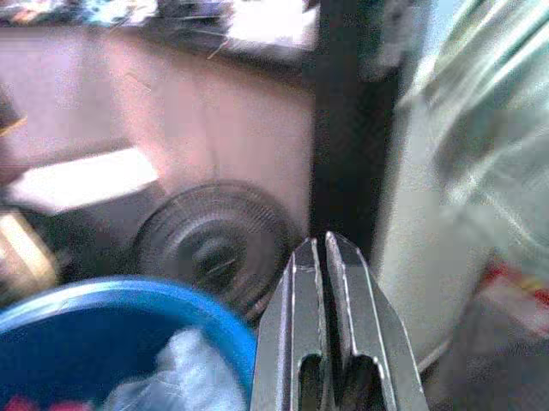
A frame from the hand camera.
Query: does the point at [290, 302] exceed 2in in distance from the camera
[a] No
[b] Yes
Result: [b] Yes
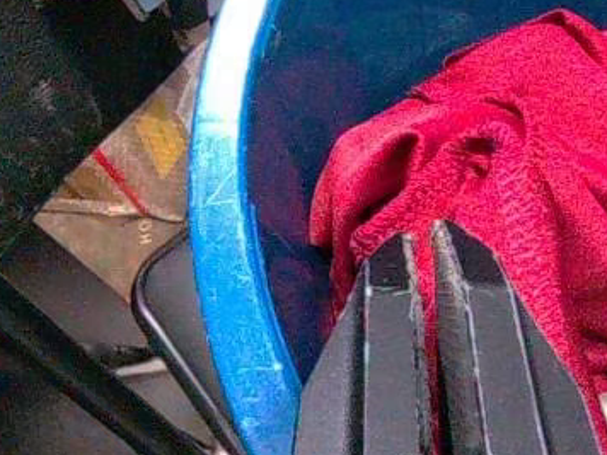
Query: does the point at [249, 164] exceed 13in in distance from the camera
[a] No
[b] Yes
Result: [a] No
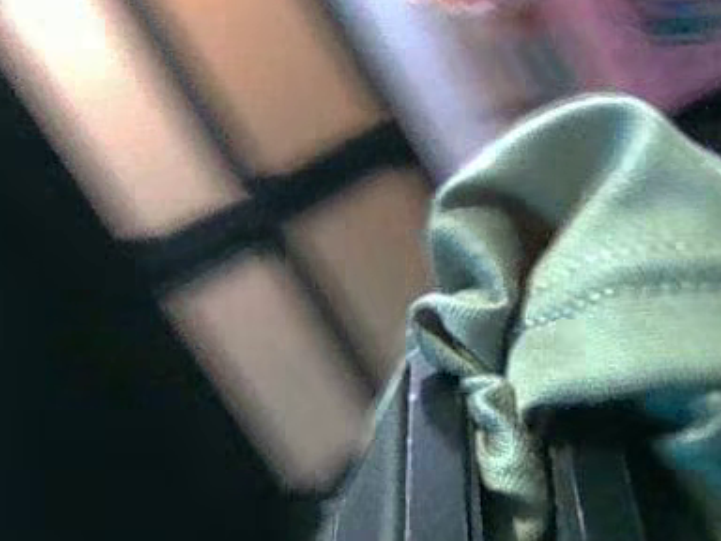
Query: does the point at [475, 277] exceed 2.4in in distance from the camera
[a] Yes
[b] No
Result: [a] Yes
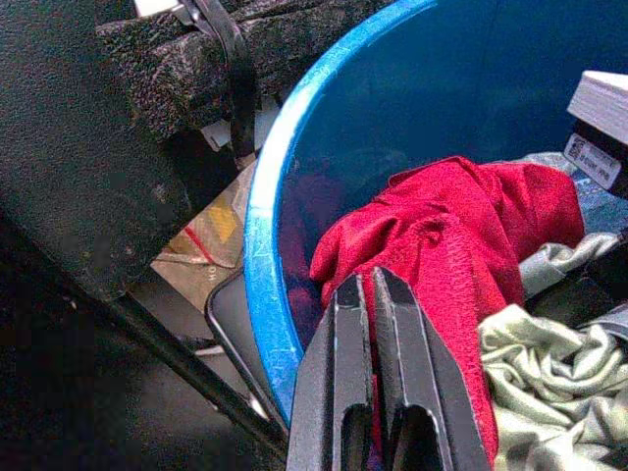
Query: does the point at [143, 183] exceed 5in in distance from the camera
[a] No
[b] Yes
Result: [b] Yes
